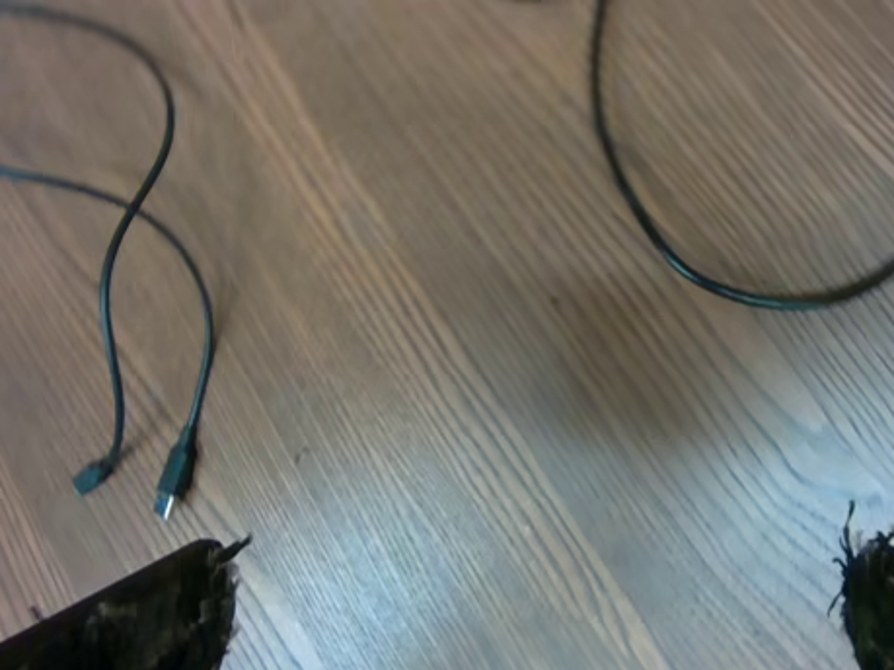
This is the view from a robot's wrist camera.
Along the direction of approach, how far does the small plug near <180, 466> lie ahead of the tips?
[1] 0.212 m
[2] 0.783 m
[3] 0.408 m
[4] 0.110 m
1
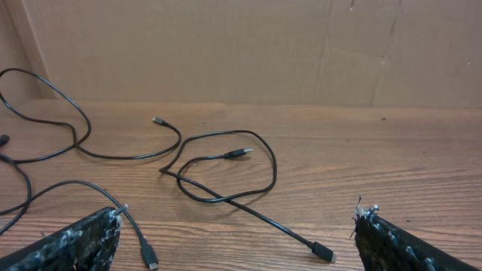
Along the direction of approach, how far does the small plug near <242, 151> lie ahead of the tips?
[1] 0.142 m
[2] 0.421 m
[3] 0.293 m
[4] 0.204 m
3
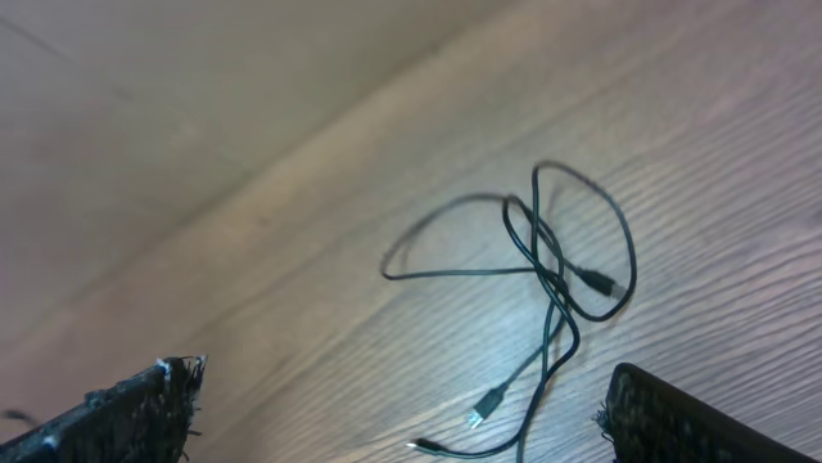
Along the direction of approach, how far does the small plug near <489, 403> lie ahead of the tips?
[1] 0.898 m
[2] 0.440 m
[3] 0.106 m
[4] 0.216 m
4
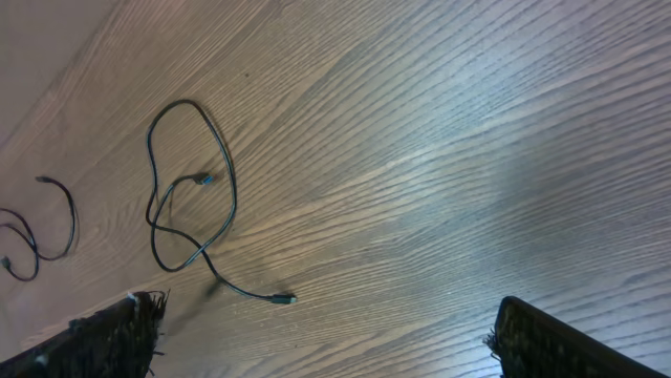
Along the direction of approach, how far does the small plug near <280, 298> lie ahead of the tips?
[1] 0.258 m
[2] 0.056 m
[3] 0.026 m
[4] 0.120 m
1
